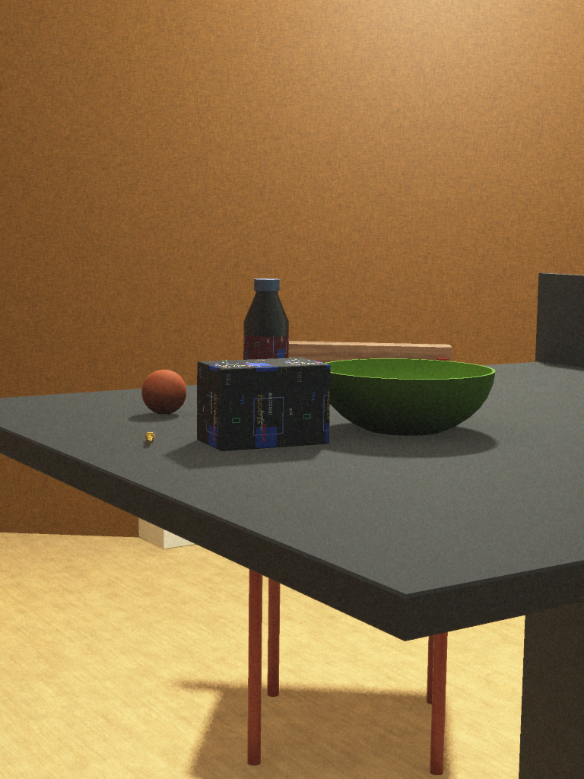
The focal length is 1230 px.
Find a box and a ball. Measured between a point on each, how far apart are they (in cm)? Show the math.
Box: pixel (263, 403), depth: about 122.8 cm
Ball: pixel (163, 392), depth: about 141.7 cm
Offset across the image: about 11.9 cm
Depth offset = 141.7 - 122.8 = 18.9 cm
Total distance = sqrt(offset across the image^2 + depth offset^2) = sqrt(11.9^2 + 18.9^2) = 22.3 cm
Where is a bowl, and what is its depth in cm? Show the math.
Location: (407, 396)
Opposite edges: (330, 395), (485, 399)
Size in the image = sqrt((485 - 330)^2 + (399 - 395)^2) = 155 px
Physical size: about 16.5 cm
Depth = focal length * physical size / size in the image = 1230 * 16.5 / 155 = 130.9 cm
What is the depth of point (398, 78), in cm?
412.0
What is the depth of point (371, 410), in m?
1.28
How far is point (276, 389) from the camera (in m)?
1.23
